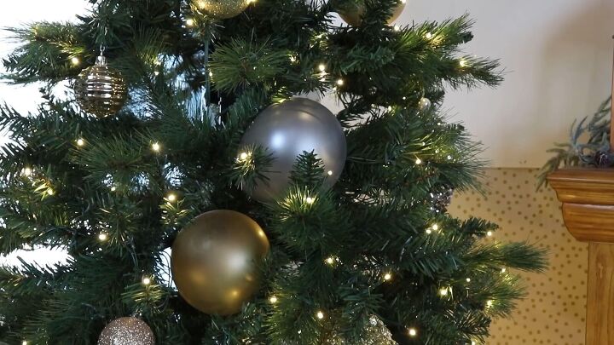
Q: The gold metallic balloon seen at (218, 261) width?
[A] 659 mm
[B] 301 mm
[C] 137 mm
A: C
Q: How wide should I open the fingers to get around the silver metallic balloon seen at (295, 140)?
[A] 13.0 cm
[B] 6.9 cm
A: A
